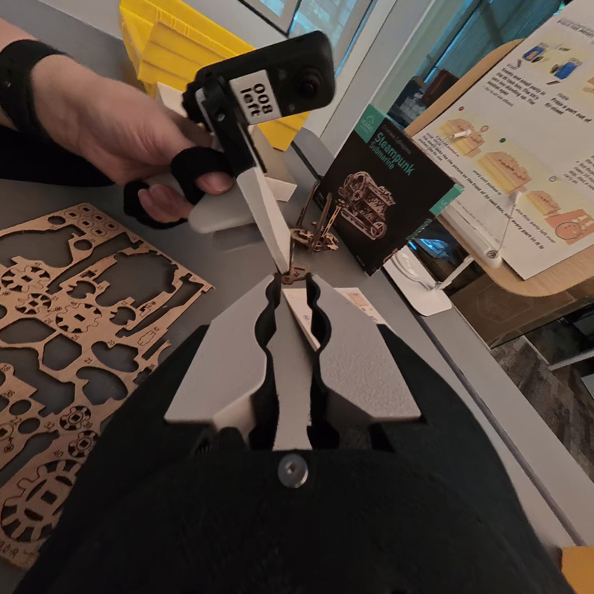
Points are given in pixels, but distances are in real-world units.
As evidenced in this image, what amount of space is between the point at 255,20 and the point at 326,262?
294.5 centimetres

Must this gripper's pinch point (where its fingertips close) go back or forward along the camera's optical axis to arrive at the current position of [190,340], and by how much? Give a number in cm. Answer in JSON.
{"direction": "back", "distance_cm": 6.5}

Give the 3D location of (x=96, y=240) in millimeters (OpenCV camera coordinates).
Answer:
(-165, -47, 204)

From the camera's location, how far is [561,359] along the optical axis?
3.229m

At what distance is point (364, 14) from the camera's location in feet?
8.231

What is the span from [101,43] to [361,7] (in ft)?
10.937

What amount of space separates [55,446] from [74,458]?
0.036 ft

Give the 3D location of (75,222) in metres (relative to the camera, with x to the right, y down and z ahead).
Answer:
(-0.181, -0.061, 0.204)

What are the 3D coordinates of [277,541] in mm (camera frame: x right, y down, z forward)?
(-3, 41, 41)

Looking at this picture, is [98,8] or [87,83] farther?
[98,8]

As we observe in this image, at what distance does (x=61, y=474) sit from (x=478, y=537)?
177mm

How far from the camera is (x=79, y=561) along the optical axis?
1.56 inches

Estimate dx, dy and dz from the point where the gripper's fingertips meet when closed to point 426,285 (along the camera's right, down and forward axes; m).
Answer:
(0.262, -0.010, 0.348)

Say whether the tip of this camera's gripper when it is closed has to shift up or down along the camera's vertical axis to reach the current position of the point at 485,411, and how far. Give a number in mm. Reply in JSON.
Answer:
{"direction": "down", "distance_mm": 178}

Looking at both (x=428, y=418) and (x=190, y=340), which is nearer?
(x=428, y=418)

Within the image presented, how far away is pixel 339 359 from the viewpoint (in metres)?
0.080

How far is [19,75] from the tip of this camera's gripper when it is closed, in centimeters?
22.5

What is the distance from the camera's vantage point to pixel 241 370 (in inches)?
3.01

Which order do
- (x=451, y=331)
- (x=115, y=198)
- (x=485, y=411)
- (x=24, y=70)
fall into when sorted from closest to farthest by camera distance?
1. (x=24, y=70)
2. (x=115, y=198)
3. (x=485, y=411)
4. (x=451, y=331)

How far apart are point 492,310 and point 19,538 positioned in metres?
2.885

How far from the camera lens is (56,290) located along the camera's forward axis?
0.173m

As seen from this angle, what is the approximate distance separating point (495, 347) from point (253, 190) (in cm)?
294.0

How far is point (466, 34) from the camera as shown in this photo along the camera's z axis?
316.6 cm

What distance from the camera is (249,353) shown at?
8.2 centimetres

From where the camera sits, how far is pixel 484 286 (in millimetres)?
2332

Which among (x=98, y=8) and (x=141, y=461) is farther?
(x=98, y=8)

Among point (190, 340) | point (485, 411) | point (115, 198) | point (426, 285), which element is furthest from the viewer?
point (426, 285)
